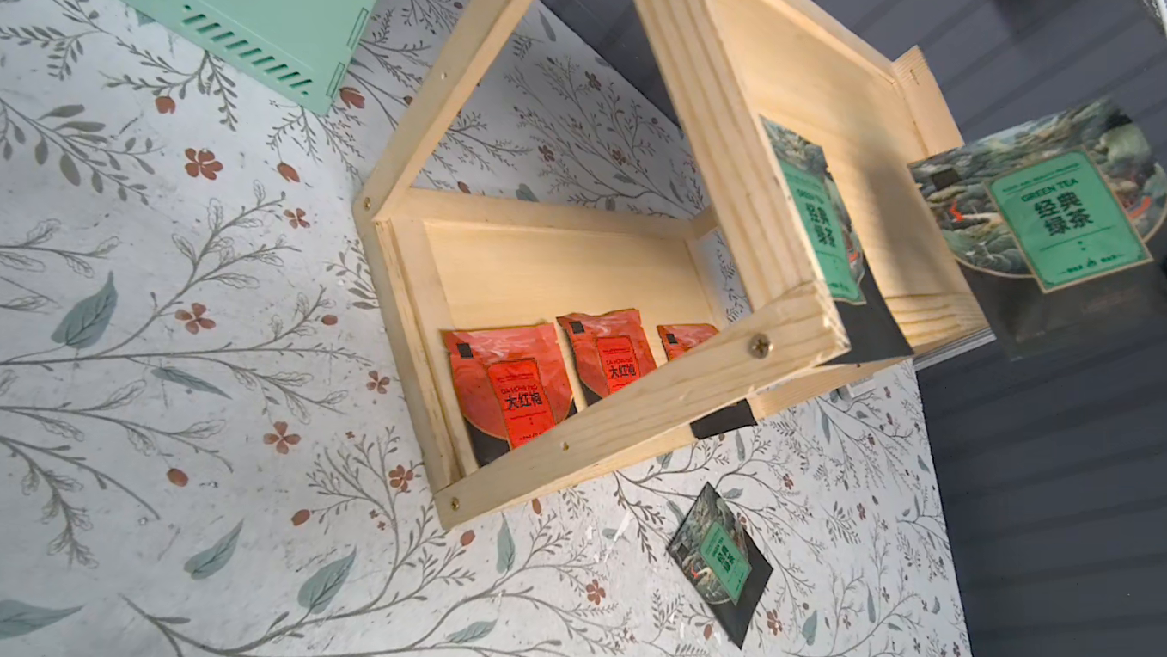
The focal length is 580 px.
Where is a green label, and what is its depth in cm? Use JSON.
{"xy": [1061, 210], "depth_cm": 21.5}
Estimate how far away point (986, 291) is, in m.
0.21
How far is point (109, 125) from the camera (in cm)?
26.6
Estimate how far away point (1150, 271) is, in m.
0.20
